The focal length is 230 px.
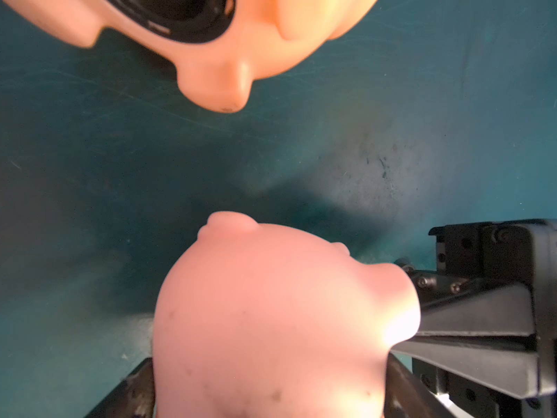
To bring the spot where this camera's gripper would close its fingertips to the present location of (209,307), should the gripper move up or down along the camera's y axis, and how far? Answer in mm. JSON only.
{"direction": "up", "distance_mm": 22}

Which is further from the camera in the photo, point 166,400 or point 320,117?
point 320,117

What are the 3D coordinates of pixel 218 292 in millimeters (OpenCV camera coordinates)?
(-21, 27, 78)

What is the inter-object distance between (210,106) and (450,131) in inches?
9.27

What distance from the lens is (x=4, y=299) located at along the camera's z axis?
0.10 m

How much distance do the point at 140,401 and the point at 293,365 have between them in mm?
53

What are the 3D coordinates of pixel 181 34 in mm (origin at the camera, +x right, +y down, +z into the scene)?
(-31, -52, 74)

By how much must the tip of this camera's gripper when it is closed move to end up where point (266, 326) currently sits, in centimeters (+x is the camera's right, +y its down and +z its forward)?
(0.1, -1.8, -1.9)

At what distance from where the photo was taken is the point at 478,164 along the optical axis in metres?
0.27

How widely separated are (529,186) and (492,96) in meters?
0.18

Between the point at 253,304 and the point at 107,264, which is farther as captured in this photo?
the point at 107,264

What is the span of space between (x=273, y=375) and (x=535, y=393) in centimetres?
13.0

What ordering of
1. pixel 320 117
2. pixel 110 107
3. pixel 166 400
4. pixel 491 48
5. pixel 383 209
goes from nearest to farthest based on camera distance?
pixel 166 400 < pixel 110 107 < pixel 320 117 < pixel 383 209 < pixel 491 48

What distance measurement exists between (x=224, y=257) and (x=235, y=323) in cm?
2.1

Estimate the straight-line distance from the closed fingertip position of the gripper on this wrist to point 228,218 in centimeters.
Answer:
5.2

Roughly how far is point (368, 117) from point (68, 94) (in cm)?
17.7

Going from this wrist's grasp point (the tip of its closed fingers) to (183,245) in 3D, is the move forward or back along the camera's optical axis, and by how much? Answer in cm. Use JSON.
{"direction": "forward", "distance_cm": 3.9}

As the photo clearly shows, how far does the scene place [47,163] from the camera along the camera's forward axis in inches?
3.80

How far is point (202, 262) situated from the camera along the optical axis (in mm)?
84

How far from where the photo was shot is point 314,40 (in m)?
0.07

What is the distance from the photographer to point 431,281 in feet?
0.50

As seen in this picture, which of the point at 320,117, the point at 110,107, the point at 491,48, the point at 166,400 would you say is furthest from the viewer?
the point at 491,48

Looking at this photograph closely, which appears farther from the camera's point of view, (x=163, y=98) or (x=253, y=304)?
(x=163, y=98)

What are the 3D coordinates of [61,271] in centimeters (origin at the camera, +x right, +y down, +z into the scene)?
(-10.5, 2.9, 10.6)

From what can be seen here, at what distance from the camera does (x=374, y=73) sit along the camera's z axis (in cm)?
17.4

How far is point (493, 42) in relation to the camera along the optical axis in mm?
233

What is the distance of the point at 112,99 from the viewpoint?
0.340 ft
